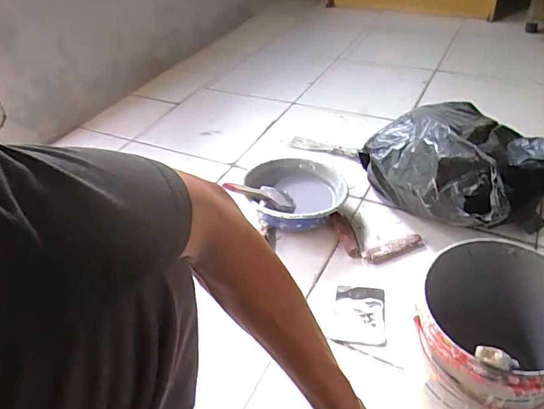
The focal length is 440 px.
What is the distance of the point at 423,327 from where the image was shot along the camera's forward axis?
0.464 metres

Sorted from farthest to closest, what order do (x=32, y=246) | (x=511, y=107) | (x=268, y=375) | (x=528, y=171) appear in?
(x=511, y=107) > (x=528, y=171) > (x=268, y=375) > (x=32, y=246)

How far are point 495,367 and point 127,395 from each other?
331mm

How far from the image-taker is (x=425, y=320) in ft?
1.510

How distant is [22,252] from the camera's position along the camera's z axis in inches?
8.68

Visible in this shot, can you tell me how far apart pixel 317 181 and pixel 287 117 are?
0.894 feet

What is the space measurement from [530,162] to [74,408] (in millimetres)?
791

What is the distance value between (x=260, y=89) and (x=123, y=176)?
4.554 feet

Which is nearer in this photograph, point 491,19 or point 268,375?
point 268,375

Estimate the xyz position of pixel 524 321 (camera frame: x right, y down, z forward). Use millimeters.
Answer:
(308, 142, 523)

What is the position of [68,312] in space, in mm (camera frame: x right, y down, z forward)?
(-114, 60, 249)

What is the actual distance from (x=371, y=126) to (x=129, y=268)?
0.943m

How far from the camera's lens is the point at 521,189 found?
0.756 m

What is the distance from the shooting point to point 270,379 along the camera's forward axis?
0.622 metres

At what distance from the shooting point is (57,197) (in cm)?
23.8

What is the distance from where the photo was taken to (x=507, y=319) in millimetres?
542

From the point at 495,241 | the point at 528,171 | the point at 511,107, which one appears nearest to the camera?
the point at 495,241

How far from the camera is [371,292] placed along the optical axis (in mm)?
710

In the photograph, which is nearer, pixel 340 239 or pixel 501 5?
pixel 340 239

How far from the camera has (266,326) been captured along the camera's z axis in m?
0.357

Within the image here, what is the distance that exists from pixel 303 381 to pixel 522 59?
4.299 ft

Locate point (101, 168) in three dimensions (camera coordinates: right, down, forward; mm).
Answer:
(-103, -22, 266)

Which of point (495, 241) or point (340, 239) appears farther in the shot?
point (340, 239)
